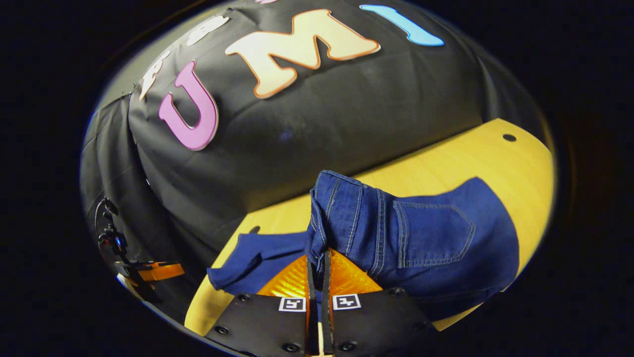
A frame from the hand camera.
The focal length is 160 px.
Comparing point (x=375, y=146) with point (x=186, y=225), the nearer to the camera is point (x=375, y=146).
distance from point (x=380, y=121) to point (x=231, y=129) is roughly 405 mm
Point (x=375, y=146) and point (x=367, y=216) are 298 mm apart.
